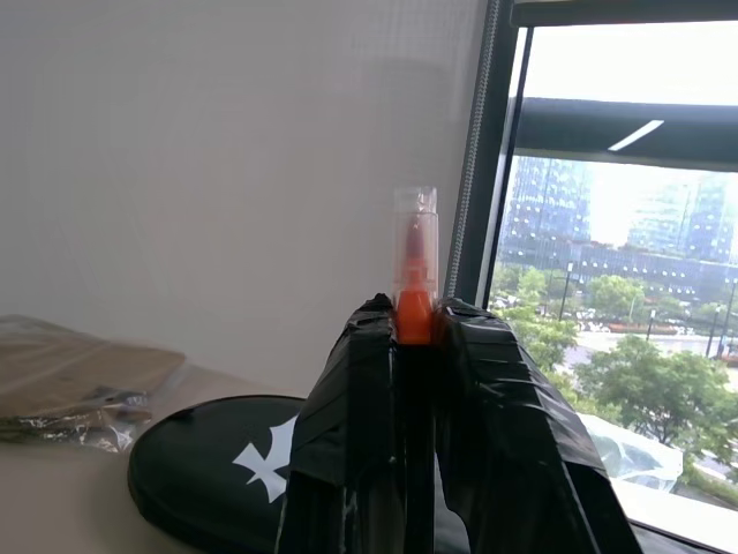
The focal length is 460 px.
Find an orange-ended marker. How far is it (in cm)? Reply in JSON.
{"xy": [416, 218], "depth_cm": 9.3}
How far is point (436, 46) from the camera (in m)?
0.581
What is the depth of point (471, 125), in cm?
56.4
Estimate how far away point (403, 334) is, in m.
0.087
